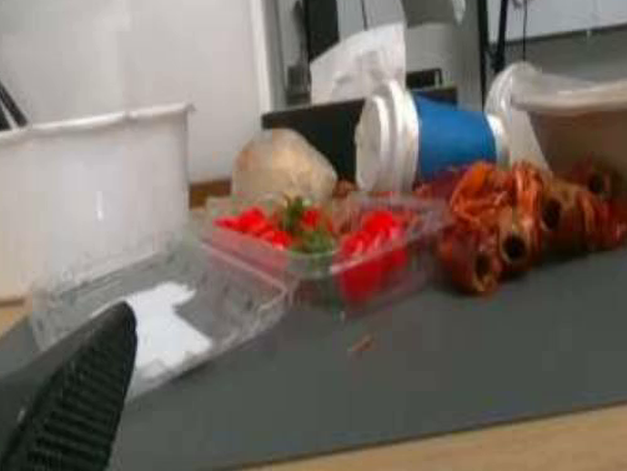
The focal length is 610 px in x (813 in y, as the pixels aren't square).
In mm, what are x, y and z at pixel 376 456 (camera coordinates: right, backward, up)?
(22, -205, -57)

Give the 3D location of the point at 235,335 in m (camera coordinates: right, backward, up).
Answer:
(-0.035, -0.283, -0.035)

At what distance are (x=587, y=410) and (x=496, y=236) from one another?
0.438 feet

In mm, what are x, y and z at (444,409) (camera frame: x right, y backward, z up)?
(49, -223, -49)

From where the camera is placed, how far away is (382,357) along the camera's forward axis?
0.897 feet

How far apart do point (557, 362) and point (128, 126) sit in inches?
13.12

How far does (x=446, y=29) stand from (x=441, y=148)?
2.469 meters

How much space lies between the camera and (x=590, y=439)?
0.195m

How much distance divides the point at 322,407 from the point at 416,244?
4.68 inches

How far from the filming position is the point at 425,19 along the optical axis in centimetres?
148.2

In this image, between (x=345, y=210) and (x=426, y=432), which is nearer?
(x=426, y=432)

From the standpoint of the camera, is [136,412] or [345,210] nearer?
[136,412]

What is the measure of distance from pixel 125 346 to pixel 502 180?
1.096 feet

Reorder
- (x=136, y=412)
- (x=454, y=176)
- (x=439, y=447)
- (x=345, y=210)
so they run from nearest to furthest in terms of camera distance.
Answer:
(x=439, y=447) < (x=136, y=412) < (x=345, y=210) < (x=454, y=176)

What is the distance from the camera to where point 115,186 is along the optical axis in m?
0.458

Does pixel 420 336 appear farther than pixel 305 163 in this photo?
No

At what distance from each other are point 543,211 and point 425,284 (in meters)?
0.076

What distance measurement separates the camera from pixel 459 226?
0.344 m

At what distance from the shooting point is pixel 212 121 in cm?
79.2

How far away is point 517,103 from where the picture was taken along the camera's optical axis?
45.6 cm

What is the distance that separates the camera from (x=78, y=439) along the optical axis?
0.102 meters

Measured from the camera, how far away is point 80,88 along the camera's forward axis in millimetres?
820

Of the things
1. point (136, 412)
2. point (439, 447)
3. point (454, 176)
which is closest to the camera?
point (439, 447)
